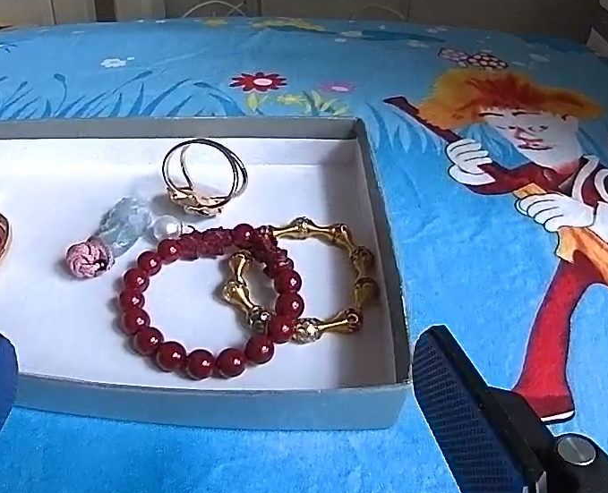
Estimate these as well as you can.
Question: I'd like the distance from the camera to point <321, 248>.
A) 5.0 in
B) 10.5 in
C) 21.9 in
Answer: B

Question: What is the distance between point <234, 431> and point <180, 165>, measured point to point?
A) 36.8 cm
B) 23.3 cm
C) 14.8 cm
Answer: C

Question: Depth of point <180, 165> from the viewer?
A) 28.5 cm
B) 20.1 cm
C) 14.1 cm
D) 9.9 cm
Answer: A

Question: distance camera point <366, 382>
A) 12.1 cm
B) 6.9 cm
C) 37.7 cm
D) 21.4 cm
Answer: D

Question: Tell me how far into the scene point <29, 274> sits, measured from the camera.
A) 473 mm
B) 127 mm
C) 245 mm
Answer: C

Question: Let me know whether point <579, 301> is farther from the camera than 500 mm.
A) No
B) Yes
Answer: A

